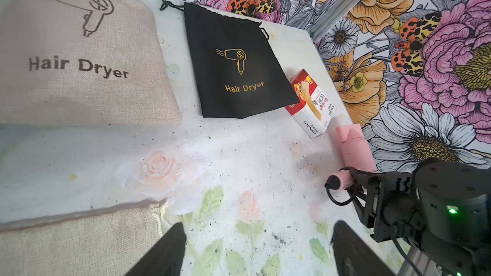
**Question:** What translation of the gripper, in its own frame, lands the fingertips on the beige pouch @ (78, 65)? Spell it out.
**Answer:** Nineteen centimetres to the left, five centimetres up, fourteen centimetres forward.

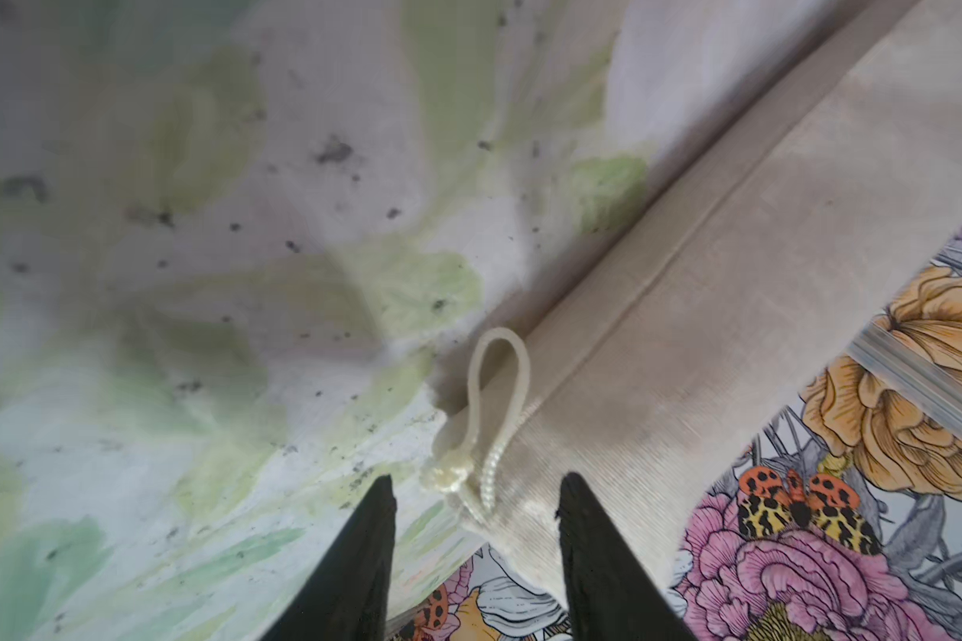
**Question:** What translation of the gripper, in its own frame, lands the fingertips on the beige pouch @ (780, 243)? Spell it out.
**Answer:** Nine centimetres to the right, four centimetres up, five centimetres forward.

